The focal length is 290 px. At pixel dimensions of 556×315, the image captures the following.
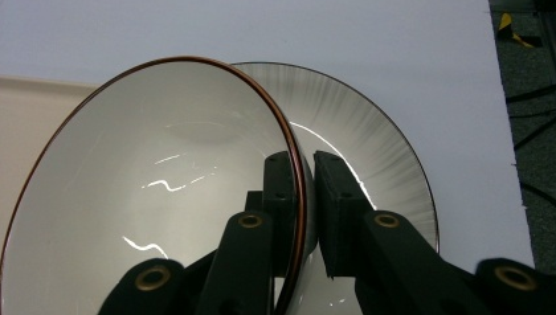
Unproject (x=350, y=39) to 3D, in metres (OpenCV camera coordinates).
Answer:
(0.053, -0.087, 0.210)

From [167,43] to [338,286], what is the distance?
0.21 metres

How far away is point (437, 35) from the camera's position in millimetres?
203

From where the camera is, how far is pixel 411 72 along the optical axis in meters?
0.19

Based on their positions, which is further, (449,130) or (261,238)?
(449,130)

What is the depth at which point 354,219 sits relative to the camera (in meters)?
0.07

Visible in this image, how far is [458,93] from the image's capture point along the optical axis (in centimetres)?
18.3

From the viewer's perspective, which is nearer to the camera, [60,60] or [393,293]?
[393,293]

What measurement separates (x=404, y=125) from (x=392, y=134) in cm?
3.5

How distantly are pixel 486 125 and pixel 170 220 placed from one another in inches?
7.68

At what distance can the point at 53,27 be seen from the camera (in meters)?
0.25

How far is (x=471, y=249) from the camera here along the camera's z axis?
5.78 inches

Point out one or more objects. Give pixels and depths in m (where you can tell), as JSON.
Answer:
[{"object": "white bowl", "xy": [156, 197]}, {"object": "grey-streaked plate", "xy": [367, 123], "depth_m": 0.157}]

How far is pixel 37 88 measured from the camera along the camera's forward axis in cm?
21.3

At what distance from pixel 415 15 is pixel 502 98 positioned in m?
0.09

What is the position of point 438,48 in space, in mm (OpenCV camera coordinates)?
(112, -76, 198)

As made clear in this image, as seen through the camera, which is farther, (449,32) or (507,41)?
(507,41)

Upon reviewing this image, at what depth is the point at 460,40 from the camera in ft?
0.66
